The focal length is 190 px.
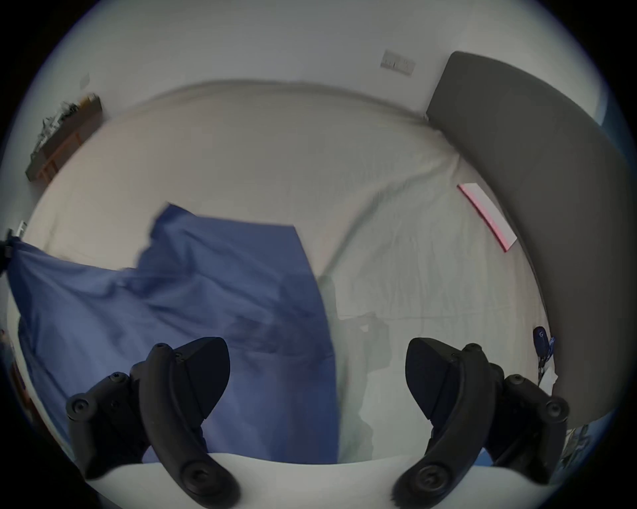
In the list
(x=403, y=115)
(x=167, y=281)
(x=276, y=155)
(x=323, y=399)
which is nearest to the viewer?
(x=323, y=399)

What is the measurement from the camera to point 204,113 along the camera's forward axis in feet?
1.31

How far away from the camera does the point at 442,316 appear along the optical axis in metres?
0.20

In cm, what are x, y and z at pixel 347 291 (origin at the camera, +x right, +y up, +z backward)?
(3.1, -3.9, -19.7)

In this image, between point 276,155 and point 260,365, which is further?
point 276,155

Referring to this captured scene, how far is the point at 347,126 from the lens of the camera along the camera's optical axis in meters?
0.43

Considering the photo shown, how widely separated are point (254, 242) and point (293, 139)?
0.877ft

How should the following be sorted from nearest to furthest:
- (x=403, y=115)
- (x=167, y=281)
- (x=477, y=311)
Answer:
1. (x=167, y=281)
2. (x=477, y=311)
3. (x=403, y=115)

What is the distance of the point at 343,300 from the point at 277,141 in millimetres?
331

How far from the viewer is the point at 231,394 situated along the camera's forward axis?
12.5 cm

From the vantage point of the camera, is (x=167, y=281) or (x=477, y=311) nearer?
(x=167, y=281)

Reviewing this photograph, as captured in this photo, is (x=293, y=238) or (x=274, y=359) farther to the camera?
(x=293, y=238)

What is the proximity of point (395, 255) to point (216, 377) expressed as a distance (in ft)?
0.75

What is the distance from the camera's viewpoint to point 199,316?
0.15 m

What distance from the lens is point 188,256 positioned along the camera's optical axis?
0.18m

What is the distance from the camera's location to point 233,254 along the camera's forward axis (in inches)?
7.44

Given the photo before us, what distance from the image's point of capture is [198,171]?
25.8 centimetres

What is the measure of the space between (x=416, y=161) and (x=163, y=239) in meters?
0.53

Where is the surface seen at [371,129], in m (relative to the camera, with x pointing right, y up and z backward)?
(0.153, 0.363, -0.451)

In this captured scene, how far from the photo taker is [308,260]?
0.679ft

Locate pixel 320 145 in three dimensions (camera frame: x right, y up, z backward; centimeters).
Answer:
(0.5, 22.3, -34.4)

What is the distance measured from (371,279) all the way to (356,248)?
1.68 inches

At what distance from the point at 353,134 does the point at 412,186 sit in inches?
8.27
